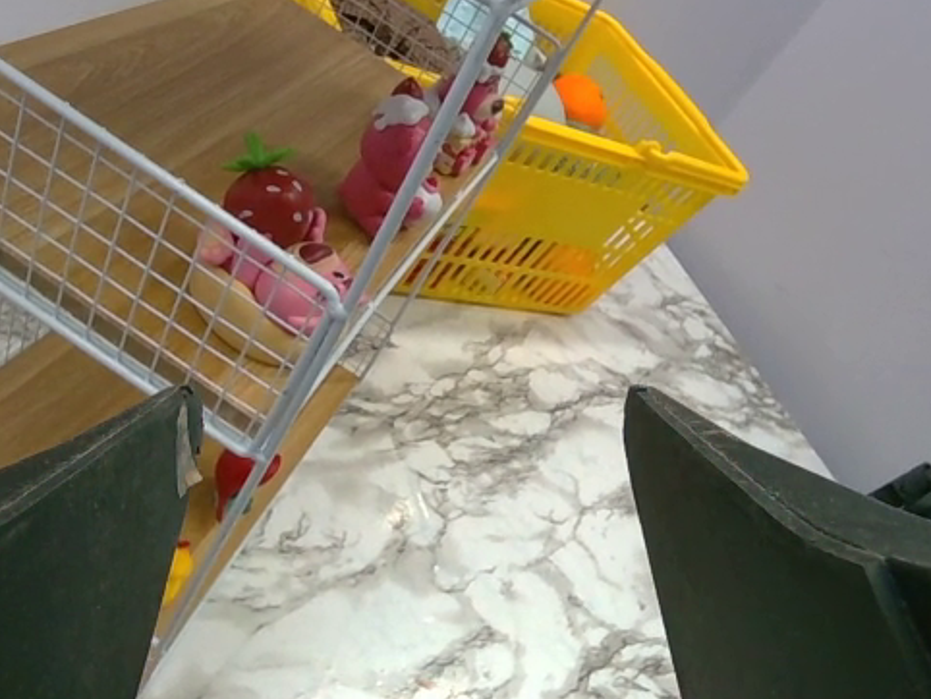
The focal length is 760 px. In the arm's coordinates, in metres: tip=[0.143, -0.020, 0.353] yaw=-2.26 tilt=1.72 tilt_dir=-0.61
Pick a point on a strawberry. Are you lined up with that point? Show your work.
Strawberry: at (271, 197)
Going straight down, the gripper lands: below the picture
Offset right in the picture ≈ -0.035 m
Offset up in the picture ≈ 0.113 m
Picture right, in the arm's axes = (cos(yaw), sin(yaw)) = (cos(-2.26), sin(-2.26)) = (-0.636, -0.772)
Picture up, in the arm's axes = (-sin(yaw), cos(yaw)) = (0.772, -0.636)
Move = offset right · picture right + offset up · picture up = -0.035 · (-0.636, -0.772) + 0.113 · (0.772, -0.636) = (0.109, -0.045) m
Target = tip + move = (0.143, -0.020) + (0.109, -0.045) = (0.252, -0.065) m
Length of the move = √(0.109² + (-0.045)²) = 0.118 m
Lined up (within 0.02 m)? 0.118 ≥ 0.02, so no
